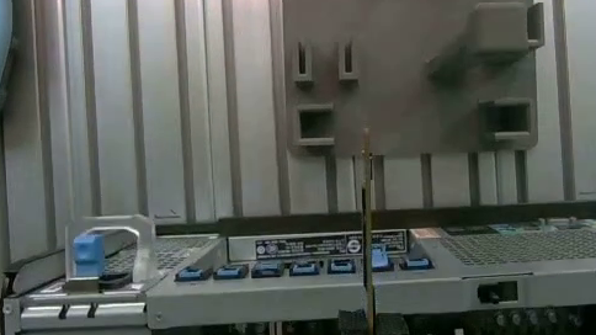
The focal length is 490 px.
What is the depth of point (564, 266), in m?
0.249
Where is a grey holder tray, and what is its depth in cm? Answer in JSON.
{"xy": [413, 24], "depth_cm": 40.1}
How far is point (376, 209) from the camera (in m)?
0.404
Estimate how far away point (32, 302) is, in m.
0.240
